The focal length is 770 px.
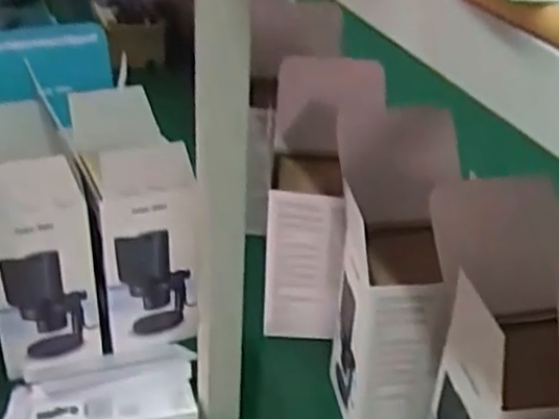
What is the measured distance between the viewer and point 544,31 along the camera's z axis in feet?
0.99

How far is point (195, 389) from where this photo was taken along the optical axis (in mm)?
893

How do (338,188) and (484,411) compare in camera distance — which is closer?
(484,411)

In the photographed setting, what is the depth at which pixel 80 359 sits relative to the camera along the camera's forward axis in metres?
0.95

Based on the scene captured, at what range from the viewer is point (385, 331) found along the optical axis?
82.2 cm

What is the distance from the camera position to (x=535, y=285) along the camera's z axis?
775mm

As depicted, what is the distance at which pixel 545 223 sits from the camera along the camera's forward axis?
28.40 inches

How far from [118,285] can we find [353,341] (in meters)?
0.29

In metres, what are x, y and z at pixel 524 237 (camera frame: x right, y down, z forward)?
(0.239, 0.027, 0.742)

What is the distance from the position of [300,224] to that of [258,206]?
0.29 meters

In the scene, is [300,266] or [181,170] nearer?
[181,170]

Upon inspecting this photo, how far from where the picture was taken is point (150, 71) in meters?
1.73

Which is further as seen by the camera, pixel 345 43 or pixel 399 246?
pixel 345 43

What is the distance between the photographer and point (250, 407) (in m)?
1.01

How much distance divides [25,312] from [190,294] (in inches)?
7.92

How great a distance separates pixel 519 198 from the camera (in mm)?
718

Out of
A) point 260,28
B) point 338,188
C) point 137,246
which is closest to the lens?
point 137,246

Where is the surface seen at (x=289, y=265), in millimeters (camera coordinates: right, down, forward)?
(13, 71, 984)

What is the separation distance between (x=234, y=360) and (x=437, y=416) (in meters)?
0.25

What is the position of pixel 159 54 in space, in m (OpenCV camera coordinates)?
(-0.263, -0.339, 1.690)

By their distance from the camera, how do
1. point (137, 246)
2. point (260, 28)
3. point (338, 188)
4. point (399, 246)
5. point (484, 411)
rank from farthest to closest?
point (260, 28) → point (338, 188) → point (137, 246) → point (399, 246) → point (484, 411)

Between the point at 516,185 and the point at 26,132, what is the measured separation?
1.814 feet

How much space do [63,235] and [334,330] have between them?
37.4 centimetres
